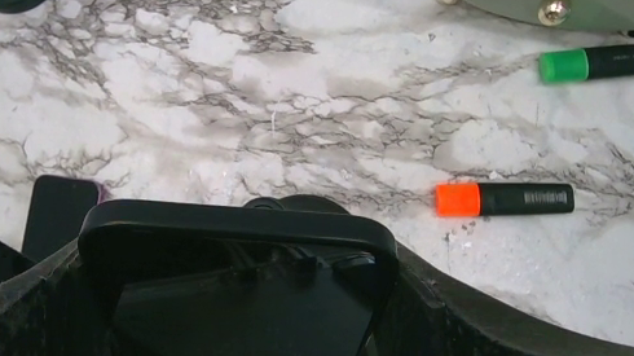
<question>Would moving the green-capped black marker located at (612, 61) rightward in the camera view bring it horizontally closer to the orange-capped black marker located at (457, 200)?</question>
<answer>No</answer>
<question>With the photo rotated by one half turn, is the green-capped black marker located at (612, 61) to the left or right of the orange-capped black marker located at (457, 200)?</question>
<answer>Left</answer>
